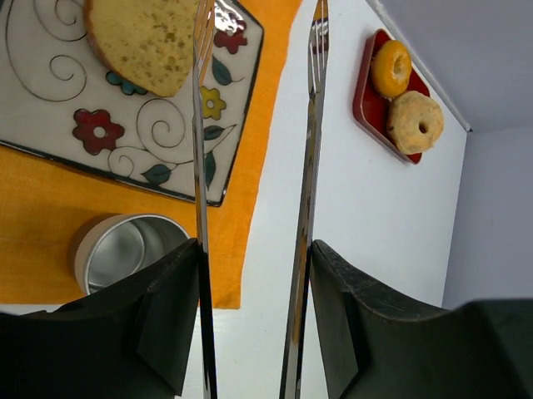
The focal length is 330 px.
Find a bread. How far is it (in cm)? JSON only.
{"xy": [141, 37], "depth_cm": 25.9}
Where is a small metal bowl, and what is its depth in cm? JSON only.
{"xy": [122, 244], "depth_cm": 28.4}
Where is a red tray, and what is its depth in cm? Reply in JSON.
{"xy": [371, 107], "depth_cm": 54.2}
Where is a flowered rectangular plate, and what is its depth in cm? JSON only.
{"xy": [69, 112], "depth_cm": 24.8}
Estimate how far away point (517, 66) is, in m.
0.638
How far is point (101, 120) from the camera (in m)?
0.263
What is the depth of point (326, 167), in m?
0.478
